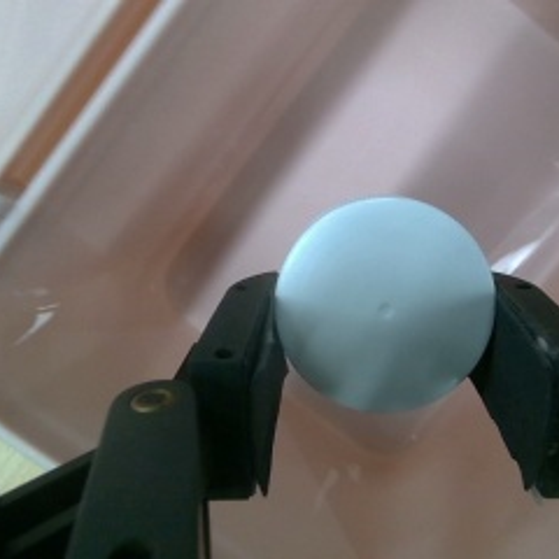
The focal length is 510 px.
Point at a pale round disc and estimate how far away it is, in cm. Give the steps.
Location: (383, 285)
Edge pixels: (276, 305), (492, 305)
Size in pixels = 492 - 276 = 216 px
Real size ≈ 3.9 cm
Distance from the camera = focal length · real size / size in pixels = 510 · 3.9 / 216 = 9.2 cm
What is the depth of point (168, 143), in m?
0.157
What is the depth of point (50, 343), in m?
0.141
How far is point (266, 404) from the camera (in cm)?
8.5
